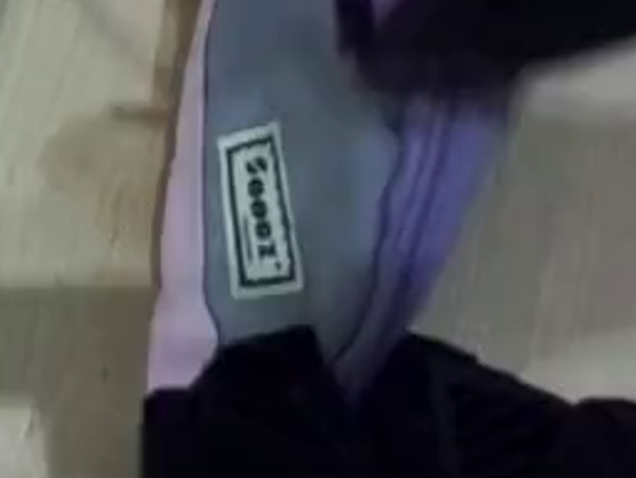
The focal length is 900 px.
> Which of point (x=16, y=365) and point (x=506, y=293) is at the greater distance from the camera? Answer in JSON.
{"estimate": "point (x=506, y=293)"}
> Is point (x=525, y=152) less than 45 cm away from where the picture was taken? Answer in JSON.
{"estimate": true}
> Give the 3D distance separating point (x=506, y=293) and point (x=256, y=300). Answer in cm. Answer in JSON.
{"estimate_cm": 12.1}
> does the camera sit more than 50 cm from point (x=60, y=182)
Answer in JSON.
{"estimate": false}
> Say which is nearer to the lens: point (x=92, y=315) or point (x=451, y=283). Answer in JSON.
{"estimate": "point (x=92, y=315)"}
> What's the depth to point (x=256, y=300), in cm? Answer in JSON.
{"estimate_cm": 19.6}
